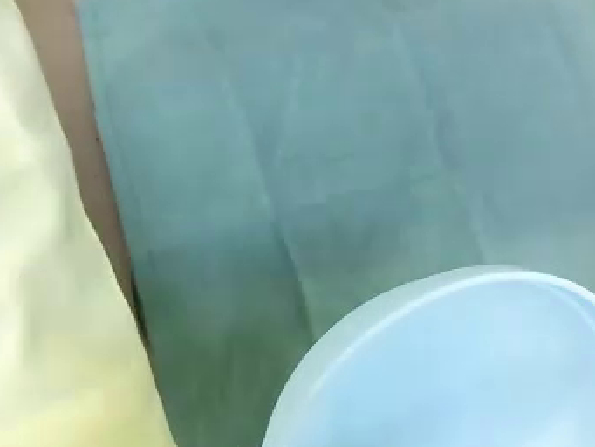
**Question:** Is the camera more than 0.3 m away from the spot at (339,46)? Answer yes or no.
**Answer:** Yes

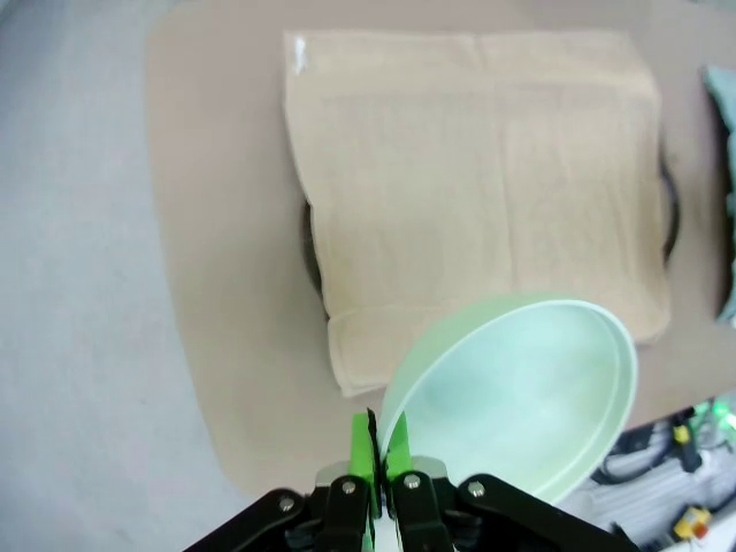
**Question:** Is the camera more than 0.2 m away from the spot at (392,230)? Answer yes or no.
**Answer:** Yes

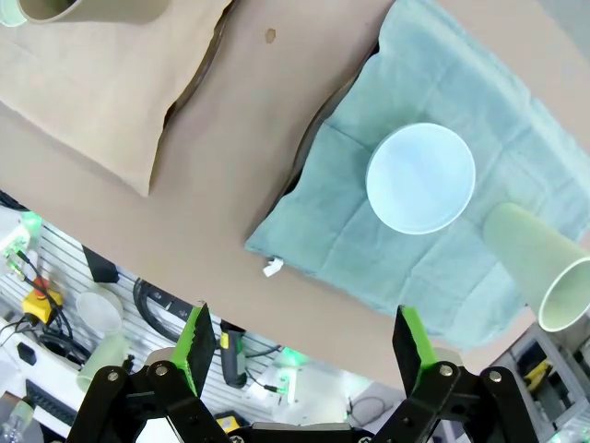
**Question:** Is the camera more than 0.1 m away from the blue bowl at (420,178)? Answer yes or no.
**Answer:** Yes

